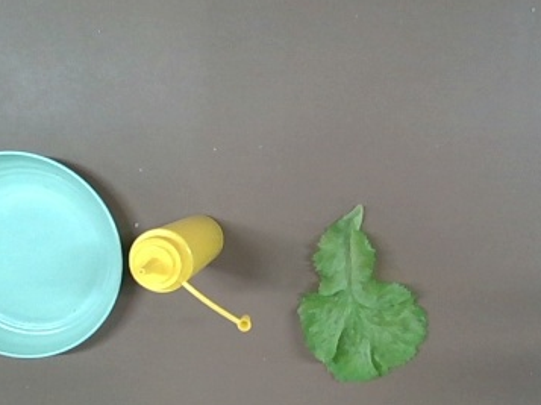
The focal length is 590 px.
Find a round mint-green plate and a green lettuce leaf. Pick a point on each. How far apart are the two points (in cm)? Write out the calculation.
Round mint-green plate: pixel (17, 240), depth ≈ 56.5 cm
Green lettuce leaf: pixel (364, 323), depth ≈ 56.5 cm
Gap across the image ≈ 34.5 cm
Depth gap = 56.5 − 56.5 = 0.0 cm
Total distance = √(gap across the image² + depth gap²) = √(34.5² + 0.0²) = 34.5 cm
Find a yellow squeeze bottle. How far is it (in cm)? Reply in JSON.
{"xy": [168, 254], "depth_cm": 41.8}
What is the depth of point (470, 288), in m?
0.567
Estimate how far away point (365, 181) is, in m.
0.553
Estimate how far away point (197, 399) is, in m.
0.595
